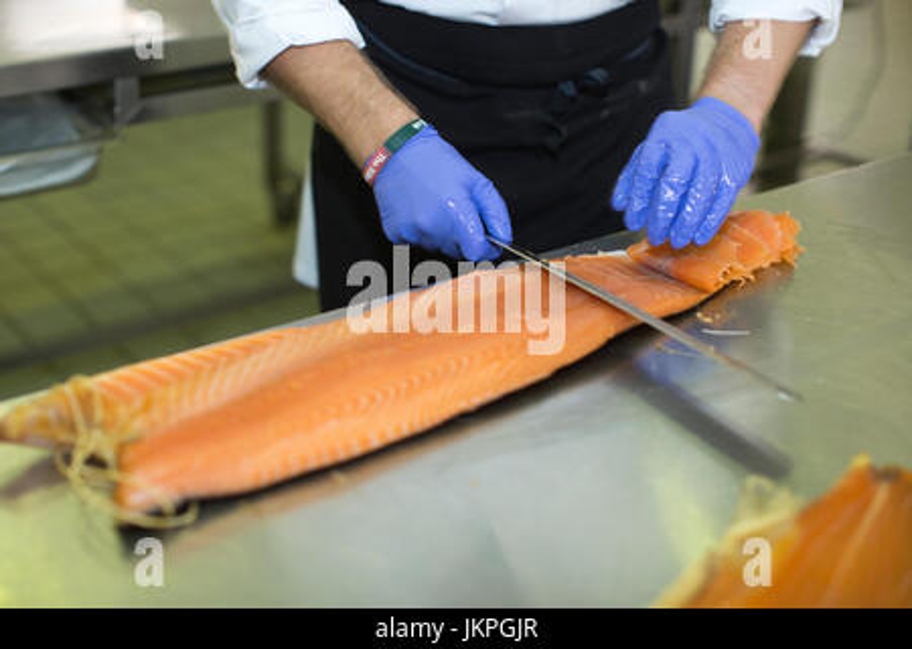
1. how far is it the long slicing knife at pixel (649, 321) to the surface at (469, 45)
Measure in feet.
1.2 ft.
2. how far is it the surface at (120, 104) to the blue nitrile glove at pixel (688, 173)
Measure in feet.
2.7 ft.
3. At what distance from the camera does the long slicing knife at pixel (649, 321) appear (feet)?
4.1 ft.
